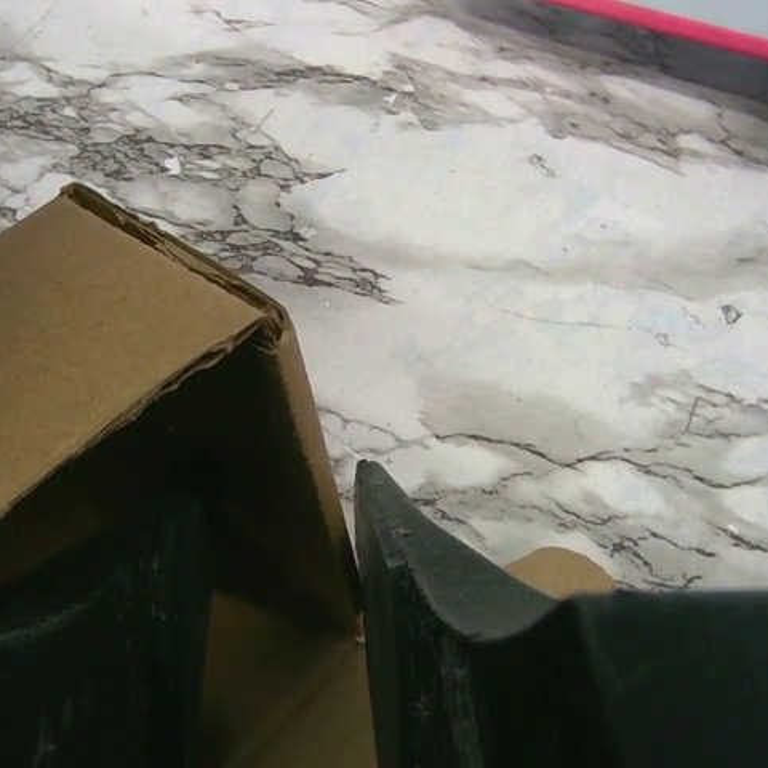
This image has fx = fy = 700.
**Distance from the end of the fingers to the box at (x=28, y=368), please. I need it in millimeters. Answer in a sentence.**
The gap from the gripper tips to the box at (x=28, y=368) is around 70mm.

